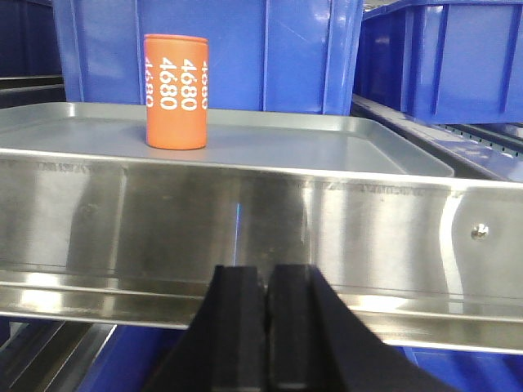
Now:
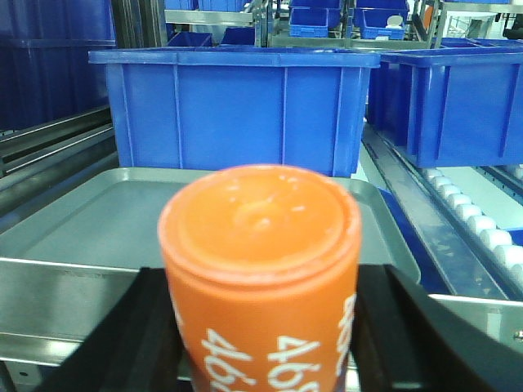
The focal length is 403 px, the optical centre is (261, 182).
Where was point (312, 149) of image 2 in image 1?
[299, 81]
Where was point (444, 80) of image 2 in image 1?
[442, 20]
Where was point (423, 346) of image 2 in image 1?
on the gripper
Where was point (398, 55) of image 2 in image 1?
[389, 5]
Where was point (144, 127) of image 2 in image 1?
[97, 53]
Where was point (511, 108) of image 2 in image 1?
[513, 54]
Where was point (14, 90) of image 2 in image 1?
out of view
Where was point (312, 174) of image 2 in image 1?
moved
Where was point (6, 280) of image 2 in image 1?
out of view
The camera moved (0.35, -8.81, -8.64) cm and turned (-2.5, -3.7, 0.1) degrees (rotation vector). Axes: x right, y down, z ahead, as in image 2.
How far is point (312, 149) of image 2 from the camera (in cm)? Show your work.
Same point in image 1: (299, 81)
Lens distortion: small
Corrected for the turn = (299, 81) rotated by (2.5, 3.7, -0.1) degrees = (326, 61)
Parallax in y = 61 − 149 = -88 px
Pixels from centre = 61 − 182 = -121 px
Depth = (focal length × move down − pixels from centre × move ahead) ÷ parallax = (403 × (-8.81) − (-121) × (-8.64)) ÷ (-88) = (-3550.43 − 1045.44) ÷ (-88) = -4595.87 ÷ (-88) = 52.2 cm
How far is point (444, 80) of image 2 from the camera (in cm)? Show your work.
Same point in image 1: (442, 20)
Lens distortion: small
Corrected for the turn = (442, 20) rotated by (2.5, 3.7, -0.1) degrees = (478, -7)
Parallax in y = -7 − 80 = -87 px
Pixels from centre = -7 − 182 = -189 px
Depth = (focal length × move down − pixels from centre × move ahead) ÷ parallax = (403 × (-8.81) − (-189) × (-8.64)) ÷ (-87) = (-3550.43 − 1632.96) ÷ (-87) = -5183.39 ÷ (-87) = 59.6 cm
